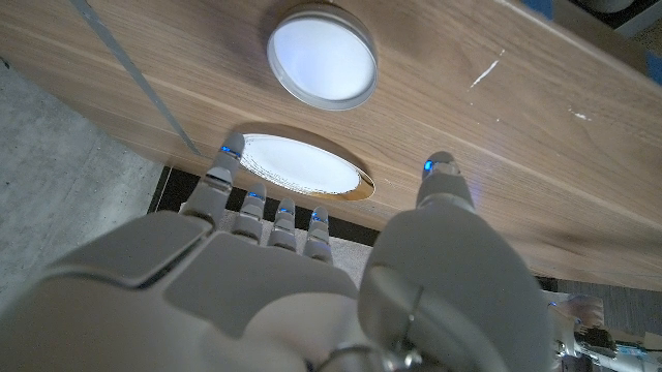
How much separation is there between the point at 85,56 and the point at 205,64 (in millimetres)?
166

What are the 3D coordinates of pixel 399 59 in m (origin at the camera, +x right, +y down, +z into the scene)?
(0.053, -0.088, 0.166)

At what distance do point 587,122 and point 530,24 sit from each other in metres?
0.107

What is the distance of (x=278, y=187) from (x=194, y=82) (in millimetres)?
378

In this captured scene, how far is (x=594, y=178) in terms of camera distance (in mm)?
237

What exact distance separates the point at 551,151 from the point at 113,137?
0.818 m

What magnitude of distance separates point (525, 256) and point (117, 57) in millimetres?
924

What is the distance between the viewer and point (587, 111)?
166 millimetres

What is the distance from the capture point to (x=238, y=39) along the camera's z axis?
0.185m

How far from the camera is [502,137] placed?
0.216 meters

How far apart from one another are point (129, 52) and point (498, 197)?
1.600 ft

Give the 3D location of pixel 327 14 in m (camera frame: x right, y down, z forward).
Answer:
(0.001, -0.103, 0.144)

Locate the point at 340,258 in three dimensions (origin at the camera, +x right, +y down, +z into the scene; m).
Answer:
(0.048, 0.205, 0.755)

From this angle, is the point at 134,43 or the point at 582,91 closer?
the point at 582,91

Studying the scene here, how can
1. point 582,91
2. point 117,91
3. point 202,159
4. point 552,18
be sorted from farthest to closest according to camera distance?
point 202,159 → point 117,91 → point 582,91 → point 552,18

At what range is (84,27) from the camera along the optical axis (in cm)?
21.9

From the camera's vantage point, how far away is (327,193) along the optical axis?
19.89 inches

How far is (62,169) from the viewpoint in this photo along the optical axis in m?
0.464

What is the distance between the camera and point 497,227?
46.7 cm

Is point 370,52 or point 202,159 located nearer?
point 370,52

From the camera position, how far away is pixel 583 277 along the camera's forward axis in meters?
0.695

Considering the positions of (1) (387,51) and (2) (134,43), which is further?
(2) (134,43)

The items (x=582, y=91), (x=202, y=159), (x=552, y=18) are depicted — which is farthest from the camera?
(x=202, y=159)
